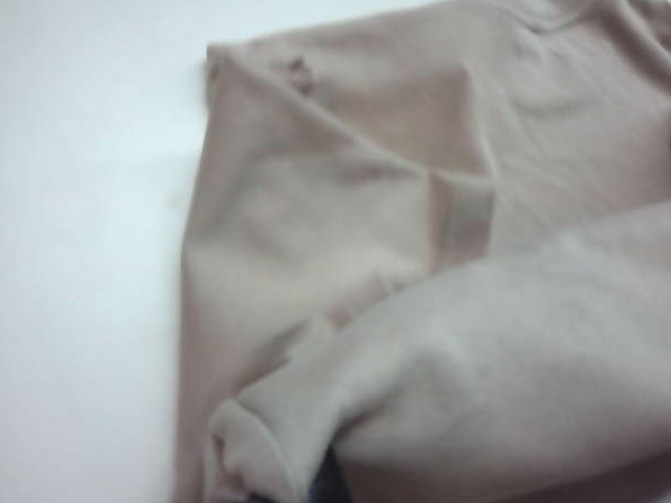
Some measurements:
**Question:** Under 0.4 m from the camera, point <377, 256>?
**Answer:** Yes.

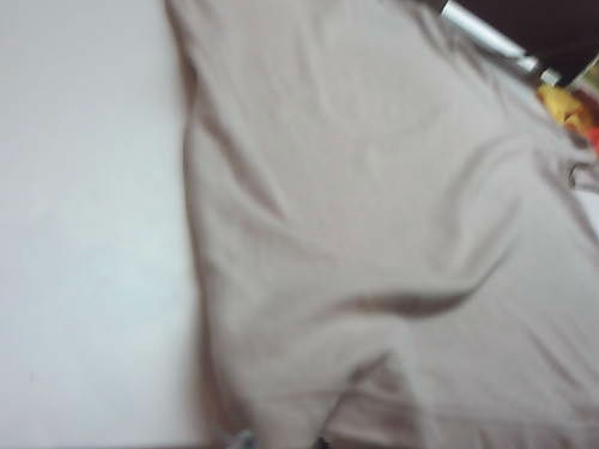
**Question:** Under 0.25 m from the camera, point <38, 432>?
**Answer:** Yes.

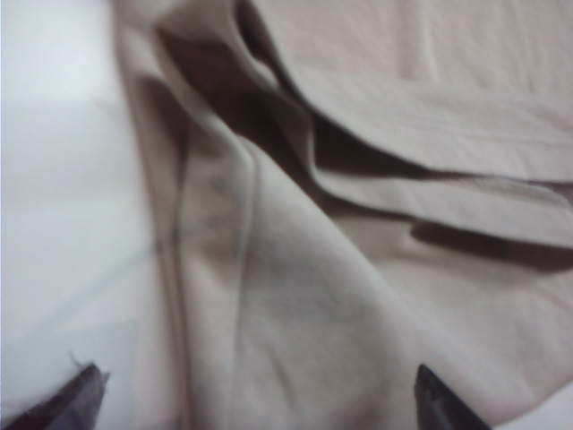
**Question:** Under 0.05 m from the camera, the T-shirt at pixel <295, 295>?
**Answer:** No.

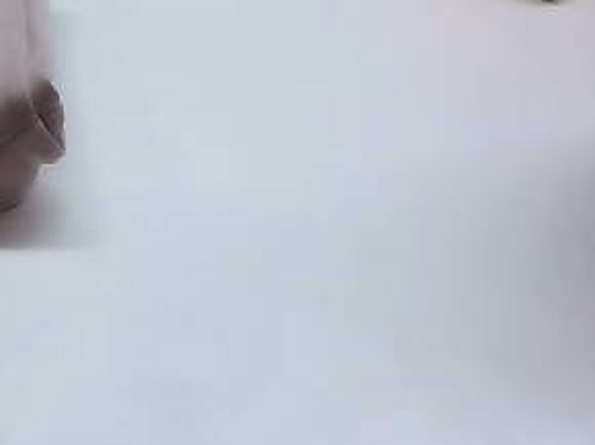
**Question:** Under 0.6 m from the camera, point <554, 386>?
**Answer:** Yes.

